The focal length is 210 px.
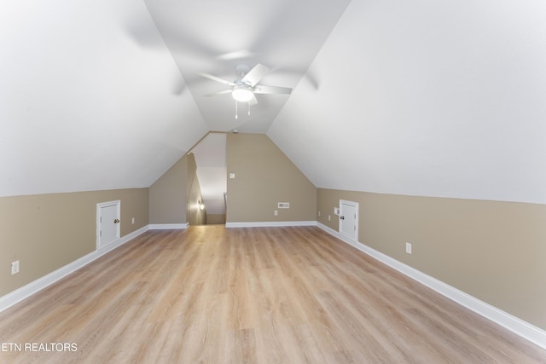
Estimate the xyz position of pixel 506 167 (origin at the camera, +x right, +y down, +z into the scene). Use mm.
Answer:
(1736, -108, 1595)

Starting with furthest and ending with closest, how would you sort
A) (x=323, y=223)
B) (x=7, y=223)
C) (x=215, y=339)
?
1. (x=323, y=223)
2. (x=7, y=223)
3. (x=215, y=339)

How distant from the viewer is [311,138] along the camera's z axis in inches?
151

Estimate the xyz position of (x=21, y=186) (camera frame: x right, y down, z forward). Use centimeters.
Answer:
(-241, 4, 206)

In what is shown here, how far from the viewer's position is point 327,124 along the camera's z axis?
3107 millimetres

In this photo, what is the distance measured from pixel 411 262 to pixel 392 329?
4.14 feet

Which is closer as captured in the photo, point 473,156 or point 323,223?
point 473,156

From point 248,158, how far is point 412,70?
14.0 ft

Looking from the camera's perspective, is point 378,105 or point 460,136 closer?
point 460,136

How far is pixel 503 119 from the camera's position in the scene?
139cm

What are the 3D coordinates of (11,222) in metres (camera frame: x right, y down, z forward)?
(-2.47, 0.38, 2.03)

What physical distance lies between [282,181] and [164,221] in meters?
3.11

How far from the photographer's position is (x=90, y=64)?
1731 mm

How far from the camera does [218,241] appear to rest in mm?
4203

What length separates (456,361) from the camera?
1.42 m

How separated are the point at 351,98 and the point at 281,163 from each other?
3399mm

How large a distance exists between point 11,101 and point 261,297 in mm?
2499

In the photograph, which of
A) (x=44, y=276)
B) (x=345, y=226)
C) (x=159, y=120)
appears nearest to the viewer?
(x=44, y=276)

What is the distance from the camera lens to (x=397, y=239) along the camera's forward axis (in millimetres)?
2930

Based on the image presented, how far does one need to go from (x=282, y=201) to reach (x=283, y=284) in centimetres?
325

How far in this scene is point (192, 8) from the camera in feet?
5.63

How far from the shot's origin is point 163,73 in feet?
8.12
